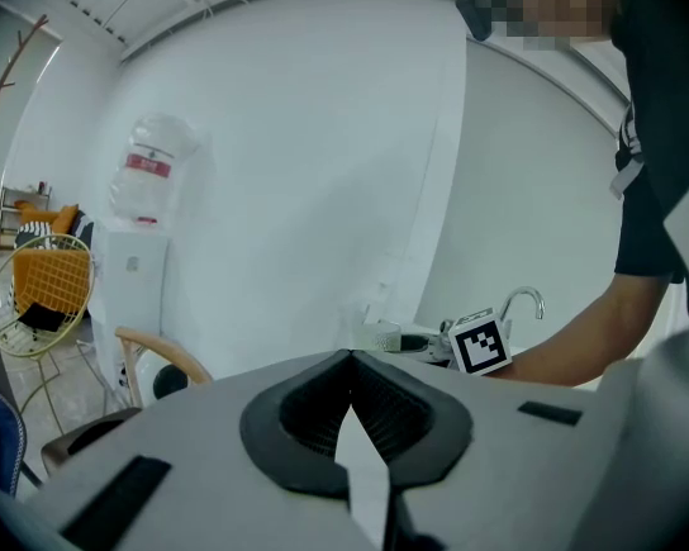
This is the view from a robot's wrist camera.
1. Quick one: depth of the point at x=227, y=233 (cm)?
64.7 cm
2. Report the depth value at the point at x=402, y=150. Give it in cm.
54.4 cm
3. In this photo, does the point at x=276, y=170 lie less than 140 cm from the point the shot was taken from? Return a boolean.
true
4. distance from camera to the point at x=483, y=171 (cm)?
64.0 cm
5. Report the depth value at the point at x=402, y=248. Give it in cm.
57.7 cm
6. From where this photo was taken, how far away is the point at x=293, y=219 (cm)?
61.3 cm
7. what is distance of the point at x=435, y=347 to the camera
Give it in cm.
24.3 cm
